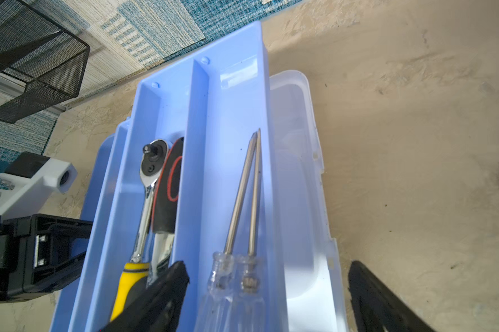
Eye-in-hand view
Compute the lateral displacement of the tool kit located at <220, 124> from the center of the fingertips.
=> left by 0.03m
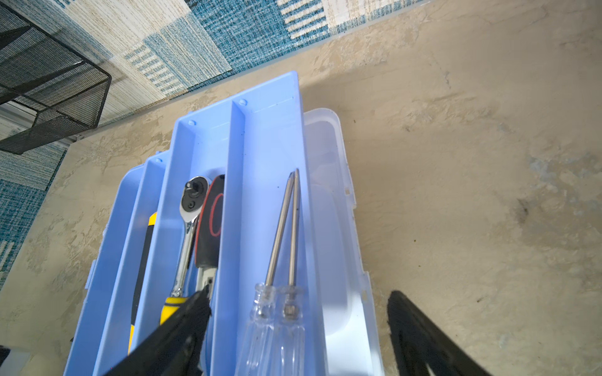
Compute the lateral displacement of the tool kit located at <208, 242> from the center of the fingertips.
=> left by 0.06m
